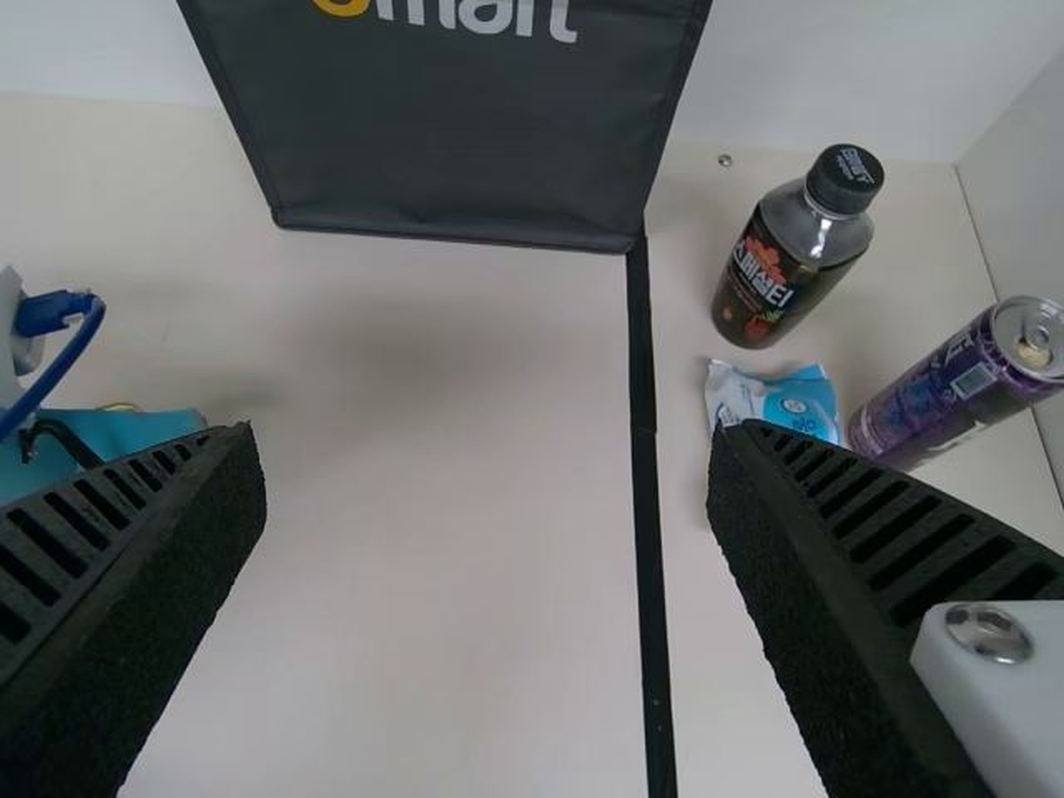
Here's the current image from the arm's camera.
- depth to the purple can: 38 cm
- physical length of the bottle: 16 cm
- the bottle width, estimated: 7 cm
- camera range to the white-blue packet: 43 cm
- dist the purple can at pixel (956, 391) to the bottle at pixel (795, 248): 13 cm
